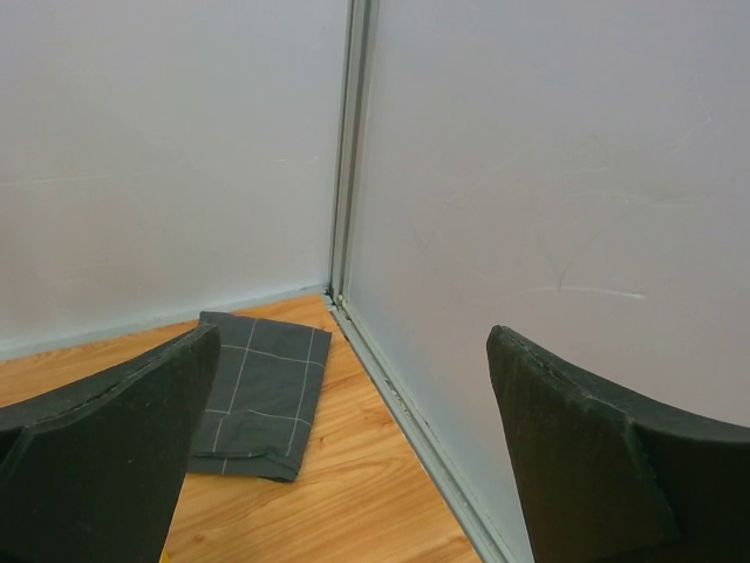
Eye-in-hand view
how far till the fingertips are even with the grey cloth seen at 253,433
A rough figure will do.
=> 0.13 metres
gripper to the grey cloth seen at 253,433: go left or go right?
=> Left
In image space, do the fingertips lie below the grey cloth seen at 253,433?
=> No
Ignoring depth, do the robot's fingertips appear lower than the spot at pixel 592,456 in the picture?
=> No
